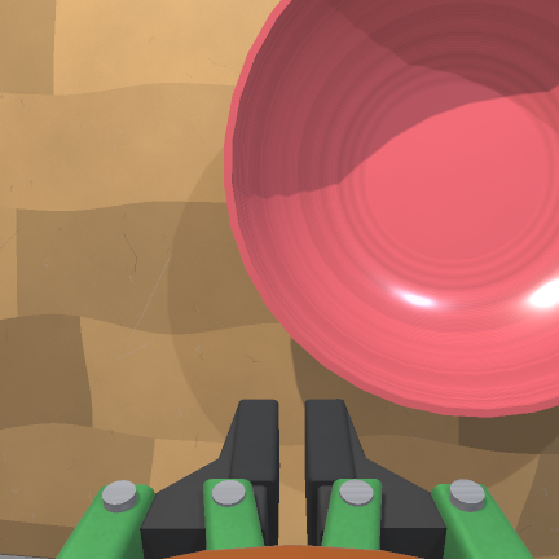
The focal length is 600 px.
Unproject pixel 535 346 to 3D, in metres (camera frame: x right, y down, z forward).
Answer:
(0.101, 0.026, 0.238)

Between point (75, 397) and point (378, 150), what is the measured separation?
0.18 m

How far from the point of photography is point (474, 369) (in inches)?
9.34

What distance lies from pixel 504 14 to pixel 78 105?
0.608ft

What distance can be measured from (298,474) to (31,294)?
150 mm

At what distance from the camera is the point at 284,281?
235 millimetres

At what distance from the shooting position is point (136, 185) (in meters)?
0.27

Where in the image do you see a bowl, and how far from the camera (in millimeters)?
(452,158), 254 millimeters

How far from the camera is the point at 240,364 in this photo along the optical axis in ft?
0.91

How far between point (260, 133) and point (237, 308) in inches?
3.23

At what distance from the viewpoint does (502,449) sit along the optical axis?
0.27m

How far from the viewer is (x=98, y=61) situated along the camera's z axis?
270mm

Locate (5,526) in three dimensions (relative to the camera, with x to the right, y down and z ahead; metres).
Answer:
(-0.134, 0.121, 0.298)

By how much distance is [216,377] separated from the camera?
27.9cm

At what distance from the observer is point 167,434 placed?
11.20 inches

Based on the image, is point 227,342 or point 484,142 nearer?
point 484,142
